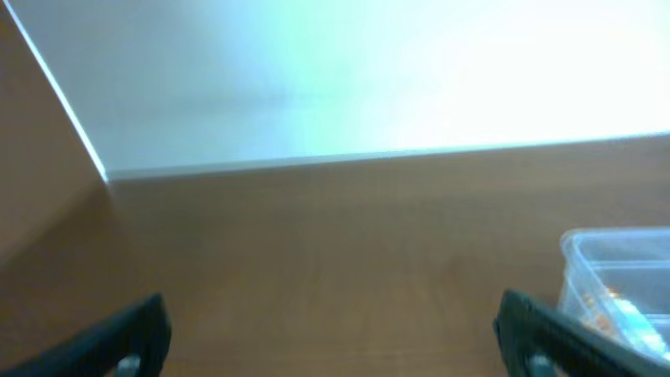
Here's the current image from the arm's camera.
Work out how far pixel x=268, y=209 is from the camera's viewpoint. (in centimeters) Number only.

52.8

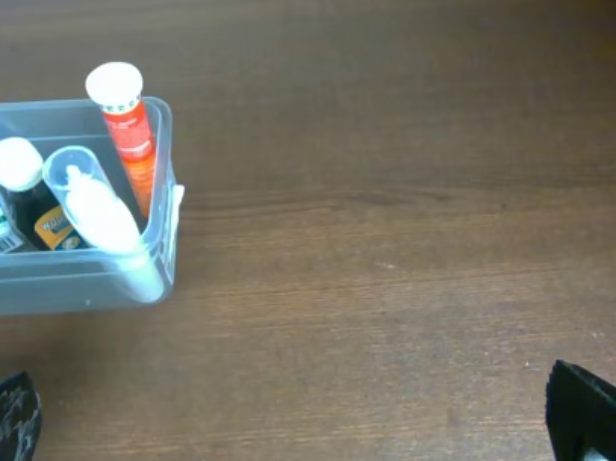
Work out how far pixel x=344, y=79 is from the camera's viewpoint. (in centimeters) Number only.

51.8

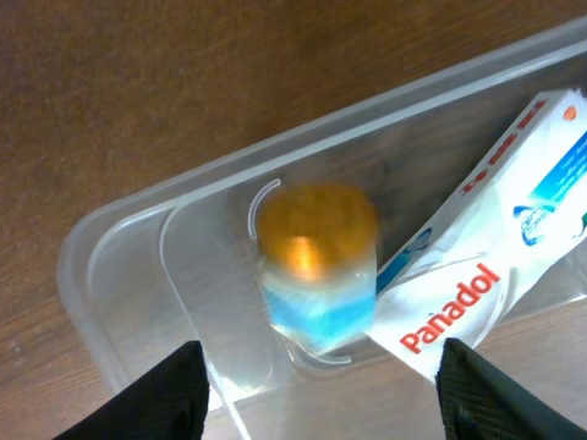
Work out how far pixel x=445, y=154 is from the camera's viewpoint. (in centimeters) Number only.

17.5

